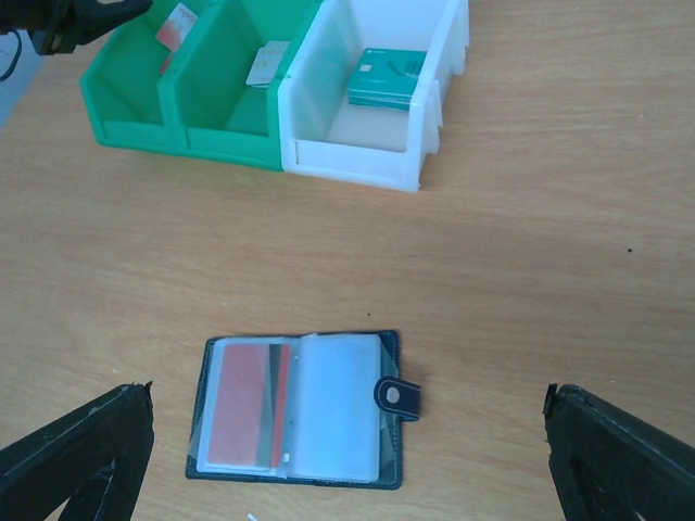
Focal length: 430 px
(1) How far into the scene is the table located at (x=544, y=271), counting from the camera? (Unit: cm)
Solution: Approximately 30.0 centimetres
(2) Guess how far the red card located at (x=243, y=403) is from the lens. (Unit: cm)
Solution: Approximately 31.0 centimetres
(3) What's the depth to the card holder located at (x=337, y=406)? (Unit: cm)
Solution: Approximately 29.1 centimetres
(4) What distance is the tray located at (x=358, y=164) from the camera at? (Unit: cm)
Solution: Approximately 33.6 centimetres
